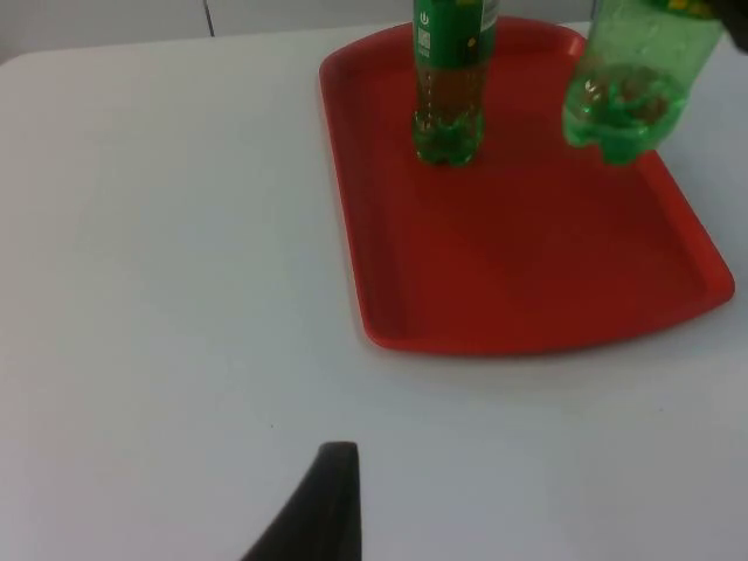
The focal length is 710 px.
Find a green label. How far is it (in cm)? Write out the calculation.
Position in the image: (449, 18)
Edges: (414, 34), (494, 34)
Size in the image = 494 - 414 = 80 px
Real size ≈ 5.6 cm
Depth = focal length · real size / size in the image = 710 · 5.6 / 80 = 49.7 cm
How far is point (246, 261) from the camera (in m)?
0.53
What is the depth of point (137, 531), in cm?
40.0
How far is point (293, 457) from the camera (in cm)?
42.7
